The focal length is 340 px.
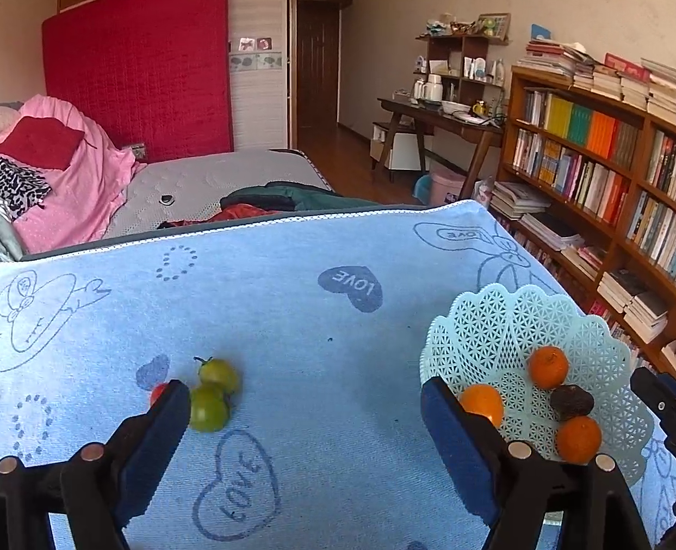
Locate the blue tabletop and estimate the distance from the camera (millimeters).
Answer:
[309, 324], 304 millimeters

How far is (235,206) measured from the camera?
787mm

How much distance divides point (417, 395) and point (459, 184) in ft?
6.585

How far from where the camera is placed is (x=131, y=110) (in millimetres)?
2212

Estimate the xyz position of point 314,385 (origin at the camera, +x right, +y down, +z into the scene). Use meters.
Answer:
(-0.017, 0.087, 0.252)

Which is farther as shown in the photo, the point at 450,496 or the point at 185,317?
the point at 185,317

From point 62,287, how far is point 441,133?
9.010 feet

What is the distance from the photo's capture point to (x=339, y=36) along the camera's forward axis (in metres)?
4.377

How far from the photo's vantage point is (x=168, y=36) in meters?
1.988

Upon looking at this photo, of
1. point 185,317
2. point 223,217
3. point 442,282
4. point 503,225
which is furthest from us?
point 503,225

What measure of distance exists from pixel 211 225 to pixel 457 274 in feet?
1.102

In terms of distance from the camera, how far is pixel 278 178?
1.613 m

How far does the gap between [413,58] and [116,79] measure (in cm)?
266.9

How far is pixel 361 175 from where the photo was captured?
9.583 ft

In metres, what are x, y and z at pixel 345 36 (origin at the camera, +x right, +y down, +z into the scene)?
(0.210, -3.621, 4.151)

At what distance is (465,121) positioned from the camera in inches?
60.78

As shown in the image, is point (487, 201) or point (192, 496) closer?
point (192, 496)

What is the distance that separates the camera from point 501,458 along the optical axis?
6.8 cm
